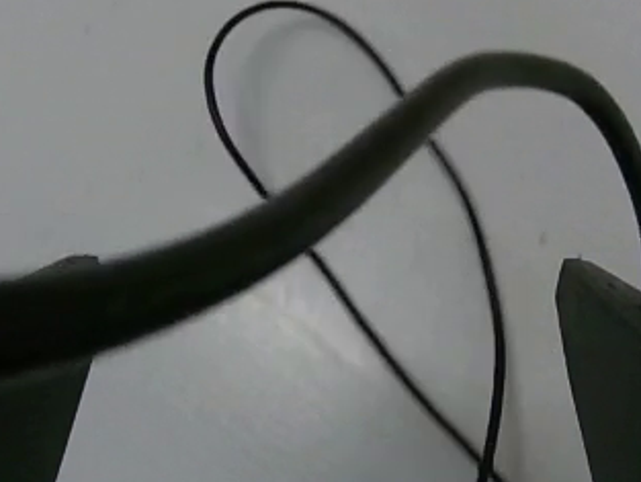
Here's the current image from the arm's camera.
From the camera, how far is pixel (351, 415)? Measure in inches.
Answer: It's about 10.3 in away.
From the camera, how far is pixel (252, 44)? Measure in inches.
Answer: It's about 12.6 in away.
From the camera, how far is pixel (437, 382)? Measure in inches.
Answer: It's about 10.2 in away.
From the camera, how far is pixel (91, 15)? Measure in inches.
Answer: It's about 13.6 in away.
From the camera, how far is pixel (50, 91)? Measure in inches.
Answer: It's about 13.2 in away.
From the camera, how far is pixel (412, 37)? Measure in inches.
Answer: It's about 11.9 in away.
